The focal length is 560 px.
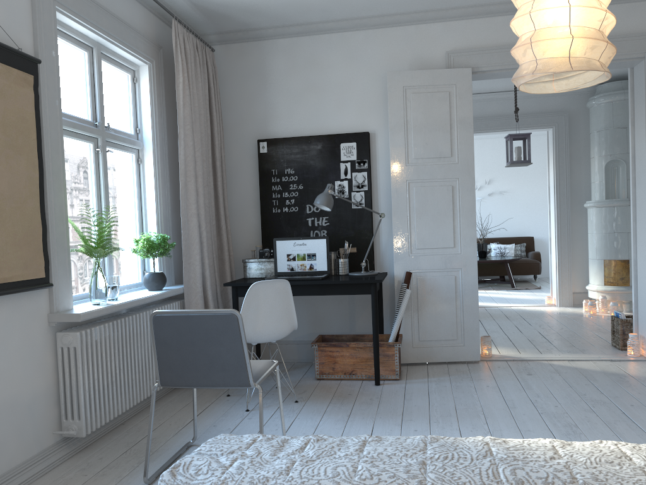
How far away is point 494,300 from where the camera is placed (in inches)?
320

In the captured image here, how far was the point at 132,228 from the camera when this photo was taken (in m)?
3.95

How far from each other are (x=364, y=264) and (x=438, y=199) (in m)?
0.79

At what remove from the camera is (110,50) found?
364cm

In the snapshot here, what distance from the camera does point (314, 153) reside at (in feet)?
15.3

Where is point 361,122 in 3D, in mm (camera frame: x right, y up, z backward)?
(317, 1078, -4643)

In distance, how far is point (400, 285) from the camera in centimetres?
448

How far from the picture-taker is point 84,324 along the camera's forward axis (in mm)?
3080

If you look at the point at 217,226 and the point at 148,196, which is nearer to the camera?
the point at 148,196

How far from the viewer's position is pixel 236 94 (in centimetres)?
482

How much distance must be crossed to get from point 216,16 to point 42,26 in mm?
1791

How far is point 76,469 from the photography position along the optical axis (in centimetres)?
273

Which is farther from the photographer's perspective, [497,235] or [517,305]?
[497,235]

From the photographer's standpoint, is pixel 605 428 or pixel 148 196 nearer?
pixel 605 428

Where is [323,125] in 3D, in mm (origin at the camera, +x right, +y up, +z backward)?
(3, 1070, -4700)

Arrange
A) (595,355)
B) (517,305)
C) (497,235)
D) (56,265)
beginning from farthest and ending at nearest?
(497,235) → (517,305) → (595,355) → (56,265)

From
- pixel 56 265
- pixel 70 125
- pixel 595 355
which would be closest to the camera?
pixel 56 265

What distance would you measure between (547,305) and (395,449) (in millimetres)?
6724

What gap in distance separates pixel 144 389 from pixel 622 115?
6.07 meters

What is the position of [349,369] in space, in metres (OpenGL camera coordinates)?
(0.20, -0.86, -4.14)

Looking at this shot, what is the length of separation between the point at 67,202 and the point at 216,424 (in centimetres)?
151

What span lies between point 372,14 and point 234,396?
312cm

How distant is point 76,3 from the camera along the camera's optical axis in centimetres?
314
